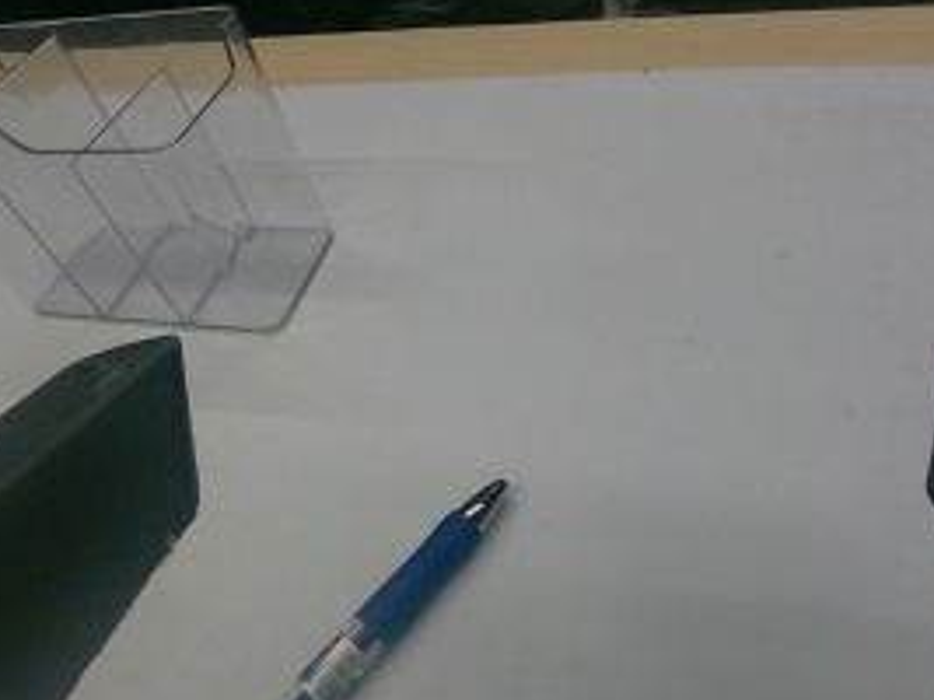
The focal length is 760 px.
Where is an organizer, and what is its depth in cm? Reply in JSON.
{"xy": [71, 183], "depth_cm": 24.8}
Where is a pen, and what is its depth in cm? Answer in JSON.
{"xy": [334, 673], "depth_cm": 18.9}
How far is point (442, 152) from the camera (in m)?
0.347
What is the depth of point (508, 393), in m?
0.247
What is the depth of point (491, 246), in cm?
29.8
